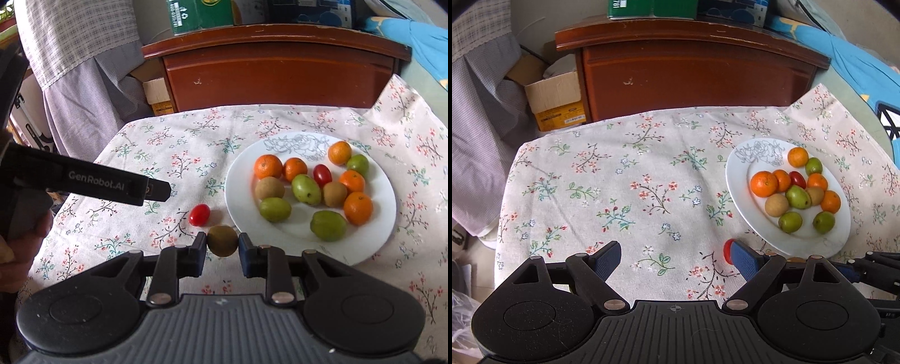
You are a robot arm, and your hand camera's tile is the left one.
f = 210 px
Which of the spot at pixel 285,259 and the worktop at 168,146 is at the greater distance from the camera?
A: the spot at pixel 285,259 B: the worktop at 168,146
B
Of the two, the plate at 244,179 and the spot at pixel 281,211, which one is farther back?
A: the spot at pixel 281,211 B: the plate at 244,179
B
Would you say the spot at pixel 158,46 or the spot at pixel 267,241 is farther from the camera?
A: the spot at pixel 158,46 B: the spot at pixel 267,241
A
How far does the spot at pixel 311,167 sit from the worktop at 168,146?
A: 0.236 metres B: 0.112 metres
A
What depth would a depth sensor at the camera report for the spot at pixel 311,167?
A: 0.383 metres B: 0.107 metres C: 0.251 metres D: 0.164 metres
C
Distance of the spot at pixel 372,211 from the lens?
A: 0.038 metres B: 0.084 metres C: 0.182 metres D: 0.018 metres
C
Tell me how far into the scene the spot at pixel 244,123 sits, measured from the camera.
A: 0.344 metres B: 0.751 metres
A
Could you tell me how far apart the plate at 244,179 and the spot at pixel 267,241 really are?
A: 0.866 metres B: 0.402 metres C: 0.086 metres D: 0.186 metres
C
